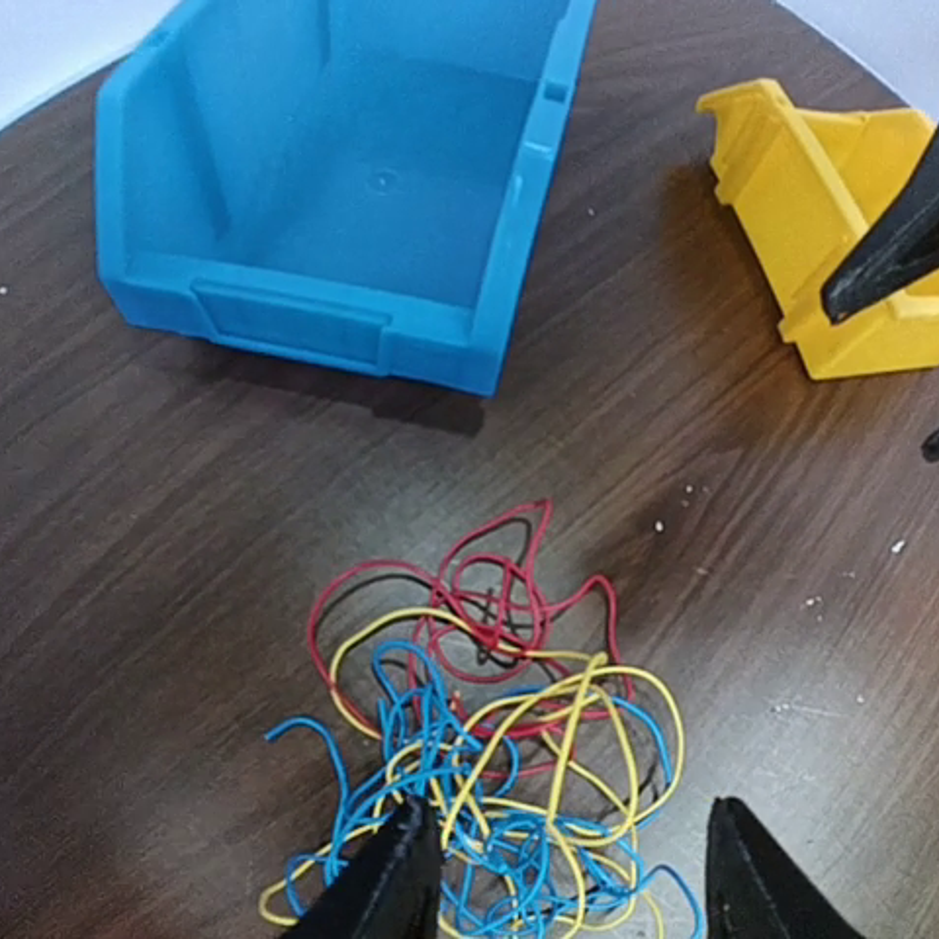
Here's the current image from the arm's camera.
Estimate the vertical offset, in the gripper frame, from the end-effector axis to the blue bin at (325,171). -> Up 11.2 cm
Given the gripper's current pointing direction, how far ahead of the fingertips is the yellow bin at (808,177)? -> 23.4 cm
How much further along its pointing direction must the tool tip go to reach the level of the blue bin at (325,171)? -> 25.7 cm
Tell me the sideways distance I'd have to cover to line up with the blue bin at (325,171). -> Left 12.1 cm
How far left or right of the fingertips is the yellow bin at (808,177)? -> Right 10.6 cm
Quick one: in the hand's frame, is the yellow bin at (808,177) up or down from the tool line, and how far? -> Up 10.7 cm
